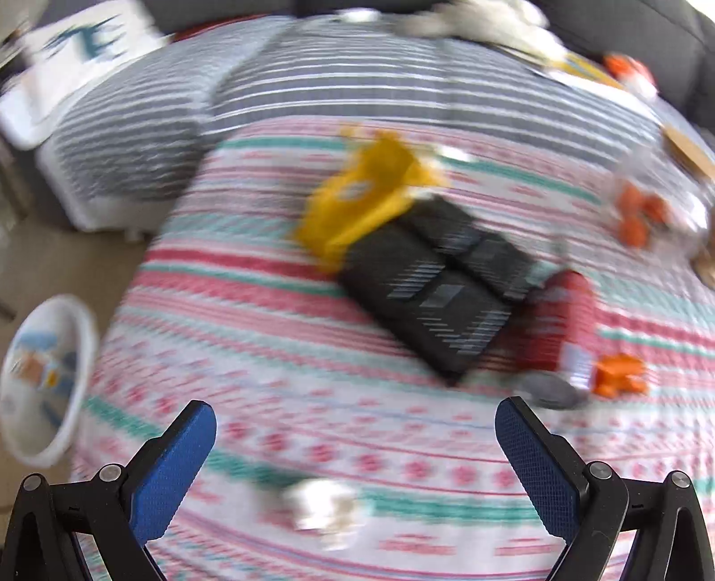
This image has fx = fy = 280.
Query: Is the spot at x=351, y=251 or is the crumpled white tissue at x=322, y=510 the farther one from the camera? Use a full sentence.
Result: For the spot at x=351, y=251 versus the crumpled white tissue at x=322, y=510, the deeper object is the spot at x=351, y=251.
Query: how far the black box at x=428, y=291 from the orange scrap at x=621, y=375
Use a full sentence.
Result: A string stretched from the black box at x=428, y=291 to the orange scrap at x=621, y=375 would measure 6.1 in.
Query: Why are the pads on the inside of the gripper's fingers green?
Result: The pads on the gripper's fingers are actually blue, not green.
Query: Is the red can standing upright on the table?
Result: No, it's on its side.
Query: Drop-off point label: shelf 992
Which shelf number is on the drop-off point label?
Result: Shelf 992
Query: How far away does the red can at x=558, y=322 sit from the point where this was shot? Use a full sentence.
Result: The estimated depth of the red can at x=558, y=322 from the camera is 6.1 in.
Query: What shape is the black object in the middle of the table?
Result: It is roughly rectangular, with a grid of raised sections on top.
